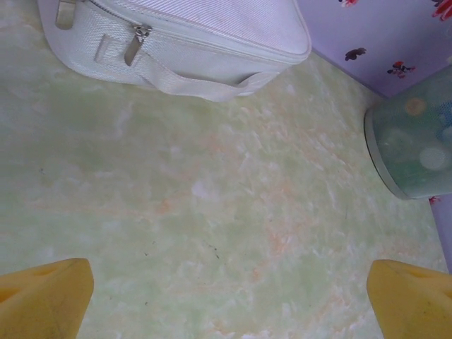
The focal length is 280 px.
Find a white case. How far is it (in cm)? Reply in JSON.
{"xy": [210, 49], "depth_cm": 23.7}
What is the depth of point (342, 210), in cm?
42.4
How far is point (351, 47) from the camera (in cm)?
56.6
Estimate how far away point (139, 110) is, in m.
0.268
